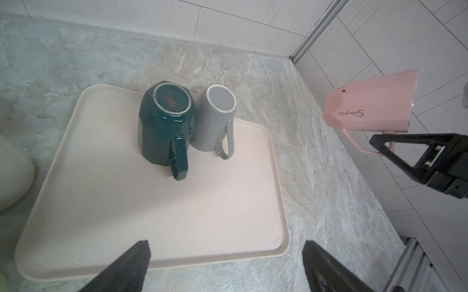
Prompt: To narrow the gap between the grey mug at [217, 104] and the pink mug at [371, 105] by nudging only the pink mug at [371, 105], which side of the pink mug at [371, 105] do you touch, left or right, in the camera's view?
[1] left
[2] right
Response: 2

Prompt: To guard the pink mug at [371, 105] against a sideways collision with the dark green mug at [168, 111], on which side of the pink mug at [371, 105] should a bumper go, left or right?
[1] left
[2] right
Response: 1

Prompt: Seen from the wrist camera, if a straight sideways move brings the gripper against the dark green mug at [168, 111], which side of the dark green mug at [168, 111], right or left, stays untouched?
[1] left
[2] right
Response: 1

